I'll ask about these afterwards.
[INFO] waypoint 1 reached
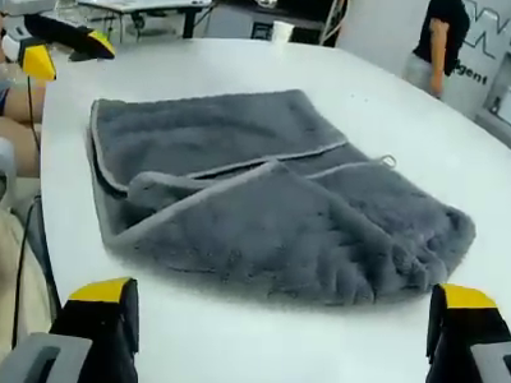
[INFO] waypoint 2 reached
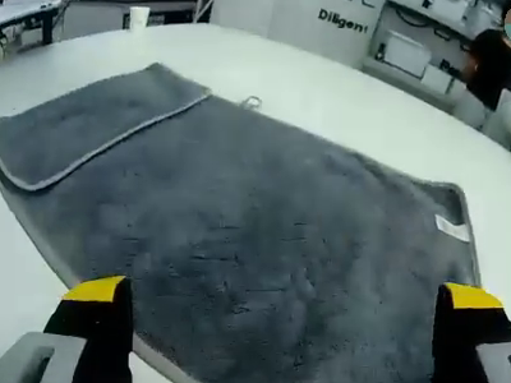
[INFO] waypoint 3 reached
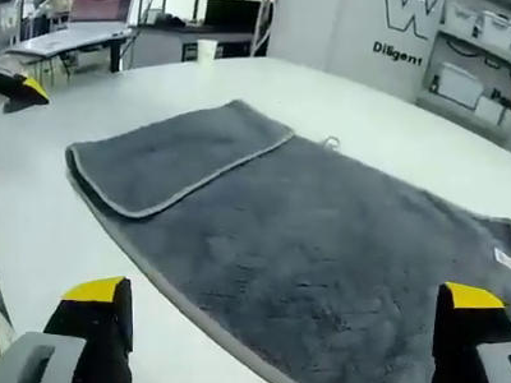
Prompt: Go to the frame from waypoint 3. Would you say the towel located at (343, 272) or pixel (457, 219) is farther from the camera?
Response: Probably pixel (457, 219).

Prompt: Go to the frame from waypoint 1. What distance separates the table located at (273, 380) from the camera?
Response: Maybe 13.6 cm.

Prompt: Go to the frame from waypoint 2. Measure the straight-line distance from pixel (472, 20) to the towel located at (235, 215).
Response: My estimate is 226.3 cm.

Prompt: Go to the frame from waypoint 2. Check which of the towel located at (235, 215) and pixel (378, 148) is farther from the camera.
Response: Pixel (378, 148), by depth.

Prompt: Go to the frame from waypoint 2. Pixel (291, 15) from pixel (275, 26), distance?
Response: Close to 20.0 cm.

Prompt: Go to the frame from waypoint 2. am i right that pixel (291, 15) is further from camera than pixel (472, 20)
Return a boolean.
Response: true

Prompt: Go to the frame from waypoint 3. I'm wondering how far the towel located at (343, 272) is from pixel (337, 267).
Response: It's about 0.8 cm.

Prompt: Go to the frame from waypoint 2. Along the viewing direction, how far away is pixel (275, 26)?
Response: Close to 232.7 cm.

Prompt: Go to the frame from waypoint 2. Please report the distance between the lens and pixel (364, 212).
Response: Close to 26.0 cm.

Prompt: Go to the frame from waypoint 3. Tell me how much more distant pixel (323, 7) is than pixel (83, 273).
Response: Looks like 201.3 cm.

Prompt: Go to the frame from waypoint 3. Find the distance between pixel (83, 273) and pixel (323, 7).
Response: roughly 289.6 cm

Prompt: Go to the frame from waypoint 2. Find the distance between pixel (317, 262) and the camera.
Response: 20.3 cm from the camera.

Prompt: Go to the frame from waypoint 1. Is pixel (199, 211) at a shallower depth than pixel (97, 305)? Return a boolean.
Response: false

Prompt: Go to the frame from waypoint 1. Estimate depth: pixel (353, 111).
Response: It's about 48.7 cm away.

